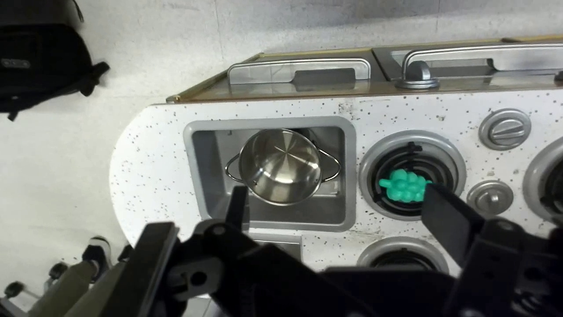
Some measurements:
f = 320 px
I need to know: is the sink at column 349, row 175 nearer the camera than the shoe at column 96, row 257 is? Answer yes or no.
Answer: yes
